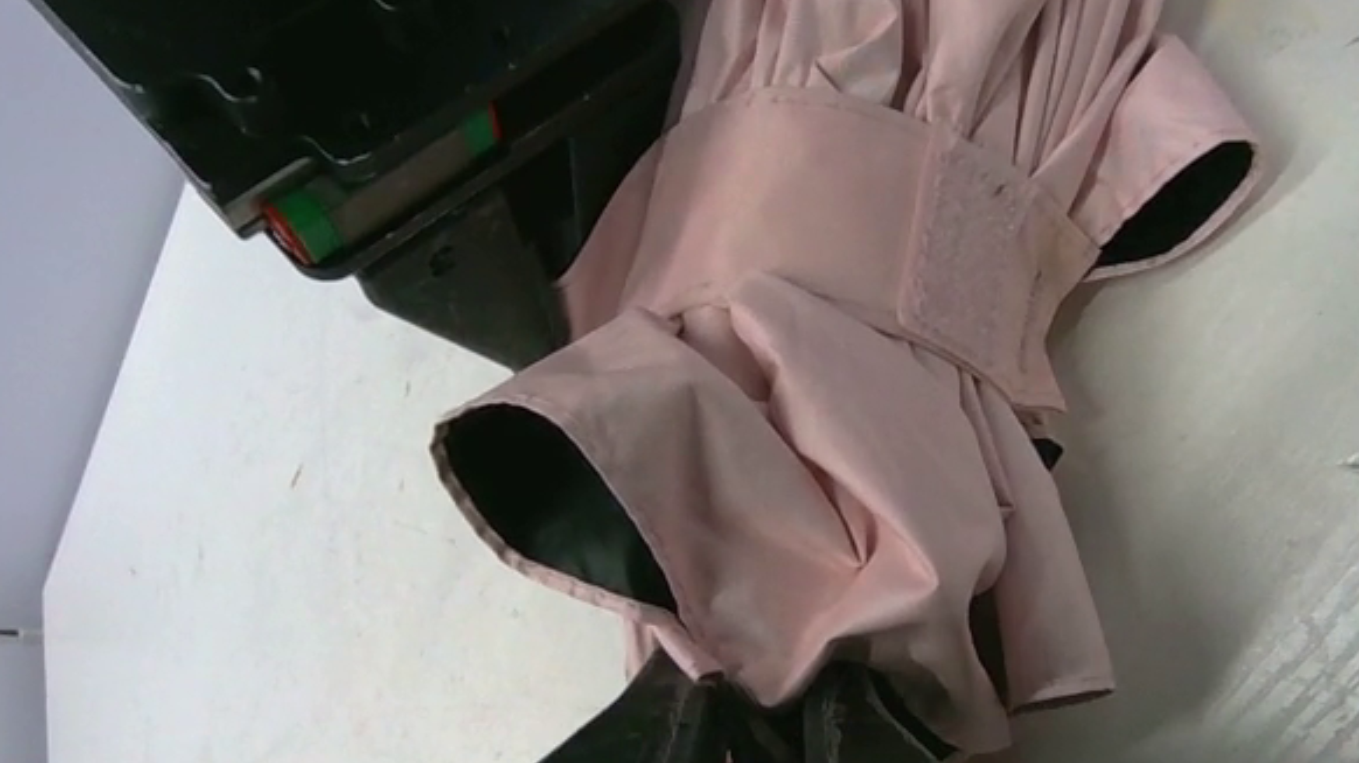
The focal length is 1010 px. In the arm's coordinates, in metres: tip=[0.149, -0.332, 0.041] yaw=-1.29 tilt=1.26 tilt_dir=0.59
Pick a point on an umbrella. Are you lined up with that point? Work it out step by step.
Umbrella: pixel (951, 148)
Where the gripper would land if lowered vertically: (770, 638)
Error right in the picture ≈ 0.039 m
Error up in the picture ≈ 0.060 m
Picture right, in the arm's axes = (cos(yaw), sin(yaw)) = (cos(-1.29), sin(-1.29)) = (0.277, -0.961)
Picture up, in the arm's axes = (-sin(yaw), cos(yaw)) = (0.961, 0.277)
Move = error right × picture right + error up × picture up = 0.039 × (0.277, -0.961) + 0.060 × (0.961, 0.277) = (0.068, -0.021) m
New position = tip + move = (0.149, -0.332) + (0.068, -0.021) = (0.217, -0.353) m
Length of the move = √(0.068² + (-0.021)²) = 0.071 m
Lined up (within 0.02 m)? 0.071 ≥ 0.02, so no
